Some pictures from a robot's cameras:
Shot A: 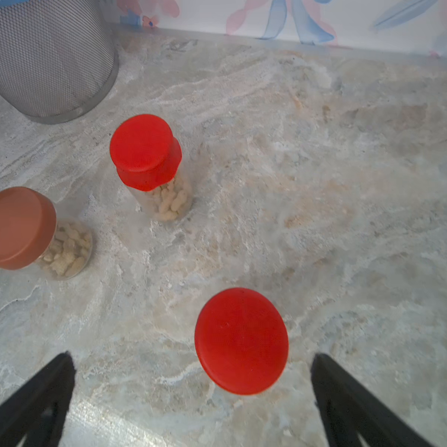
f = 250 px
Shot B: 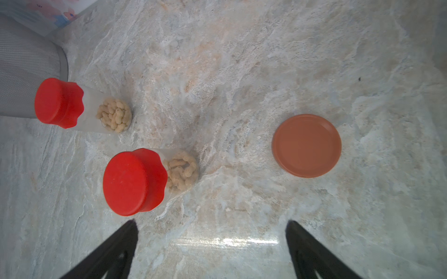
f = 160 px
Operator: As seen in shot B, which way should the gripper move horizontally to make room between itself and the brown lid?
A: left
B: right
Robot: A
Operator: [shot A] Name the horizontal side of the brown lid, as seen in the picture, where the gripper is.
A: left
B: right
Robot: B
